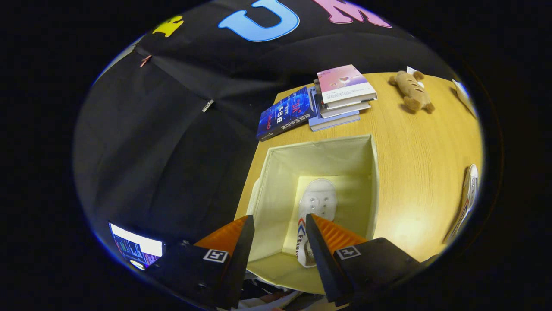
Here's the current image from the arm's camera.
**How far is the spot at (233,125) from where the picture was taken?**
Roughly 884 mm

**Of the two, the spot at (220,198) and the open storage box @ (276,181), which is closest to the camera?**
The open storage box @ (276,181)

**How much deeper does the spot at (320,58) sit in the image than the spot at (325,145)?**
Roughly 231 mm

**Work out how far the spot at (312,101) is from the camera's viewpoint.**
Roughly 424 mm

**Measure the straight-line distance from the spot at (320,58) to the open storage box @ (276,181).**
Roughly 637 mm

